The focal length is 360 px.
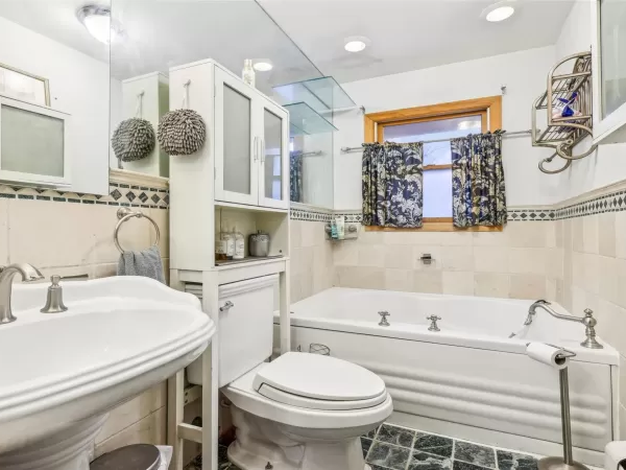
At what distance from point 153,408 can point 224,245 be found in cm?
70

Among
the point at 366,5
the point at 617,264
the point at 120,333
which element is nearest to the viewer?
the point at 120,333

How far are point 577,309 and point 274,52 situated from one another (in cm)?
240

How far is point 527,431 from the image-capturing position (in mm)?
1719

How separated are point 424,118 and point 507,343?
1955mm

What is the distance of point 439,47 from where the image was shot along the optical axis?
2.65 meters

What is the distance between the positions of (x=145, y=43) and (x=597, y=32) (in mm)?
1685

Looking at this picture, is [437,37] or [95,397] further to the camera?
[437,37]

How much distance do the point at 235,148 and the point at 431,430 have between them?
5.58 feet

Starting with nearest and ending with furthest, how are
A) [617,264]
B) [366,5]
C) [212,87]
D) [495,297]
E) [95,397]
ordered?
[95,397] → [212,87] → [617,264] → [366,5] → [495,297]

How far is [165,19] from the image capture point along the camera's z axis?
66.2 inches

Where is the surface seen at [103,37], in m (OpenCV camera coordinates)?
(-0.73, -0.69, 1.21)

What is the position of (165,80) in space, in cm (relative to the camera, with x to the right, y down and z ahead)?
(-62, -64, 146)

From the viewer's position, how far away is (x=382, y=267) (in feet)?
10.1

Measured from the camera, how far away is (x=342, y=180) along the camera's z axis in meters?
3.23

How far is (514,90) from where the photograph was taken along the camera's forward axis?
2758mm

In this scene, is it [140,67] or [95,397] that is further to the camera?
[140,67]

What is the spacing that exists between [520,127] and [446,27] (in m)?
0.93

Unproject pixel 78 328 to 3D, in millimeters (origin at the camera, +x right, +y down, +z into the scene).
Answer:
(-619, 246, 915)

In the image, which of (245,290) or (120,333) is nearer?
(120,333)

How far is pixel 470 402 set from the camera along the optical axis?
5.93 feet

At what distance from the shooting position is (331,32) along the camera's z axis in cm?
241

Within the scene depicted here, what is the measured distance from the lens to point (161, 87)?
4.77 ft
